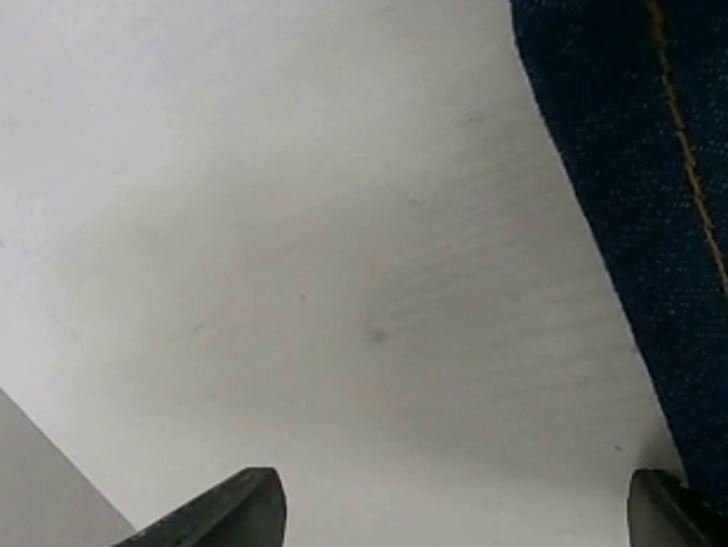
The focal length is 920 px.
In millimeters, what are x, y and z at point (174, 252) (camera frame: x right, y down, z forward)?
(-32, -3, 162)

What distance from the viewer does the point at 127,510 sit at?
219 mm

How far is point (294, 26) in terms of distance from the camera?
0.128 metres

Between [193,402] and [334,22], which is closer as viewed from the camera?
[334,22]

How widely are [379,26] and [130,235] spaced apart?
0.212 feet

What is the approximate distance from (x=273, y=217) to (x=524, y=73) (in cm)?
5.0

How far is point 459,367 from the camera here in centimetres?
14.8

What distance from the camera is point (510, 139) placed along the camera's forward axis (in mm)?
122

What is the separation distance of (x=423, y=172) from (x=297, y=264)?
3.1 cm

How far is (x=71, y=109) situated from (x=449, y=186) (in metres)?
0.064

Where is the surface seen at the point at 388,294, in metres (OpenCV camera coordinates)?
(0.004, 0.004, 0.146)

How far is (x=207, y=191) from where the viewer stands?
15.1 centimetres

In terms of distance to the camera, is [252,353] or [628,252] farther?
[252,353]

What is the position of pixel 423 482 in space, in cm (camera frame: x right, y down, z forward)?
(1.1, 3.9, 16.7)

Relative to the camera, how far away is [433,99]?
0.407ft

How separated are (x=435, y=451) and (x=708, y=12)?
90 mm

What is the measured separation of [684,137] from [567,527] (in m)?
0.079

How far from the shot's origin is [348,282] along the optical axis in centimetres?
14.8

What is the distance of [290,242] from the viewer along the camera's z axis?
0.149 meters

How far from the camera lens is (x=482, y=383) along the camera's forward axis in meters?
0.148

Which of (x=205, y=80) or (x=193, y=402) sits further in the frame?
(x=193, y=402)
